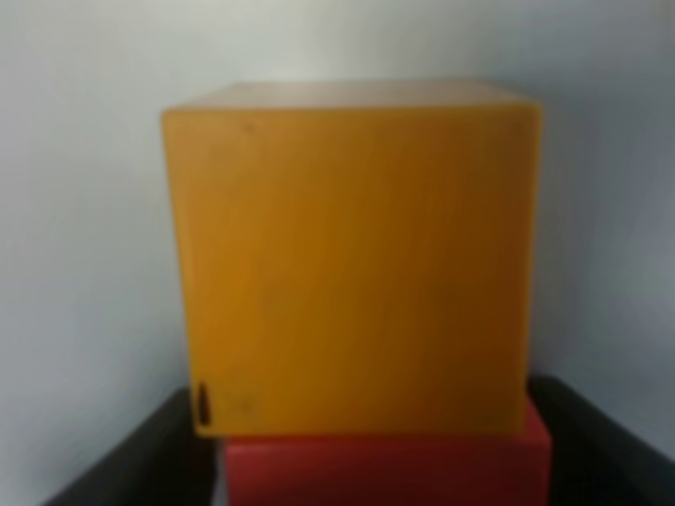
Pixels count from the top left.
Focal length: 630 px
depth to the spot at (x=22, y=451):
13.7 cm
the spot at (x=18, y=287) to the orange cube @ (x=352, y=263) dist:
7.6 cm
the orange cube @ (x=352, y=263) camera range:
8.2 cm
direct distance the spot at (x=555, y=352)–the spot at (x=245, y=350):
6.7 cm
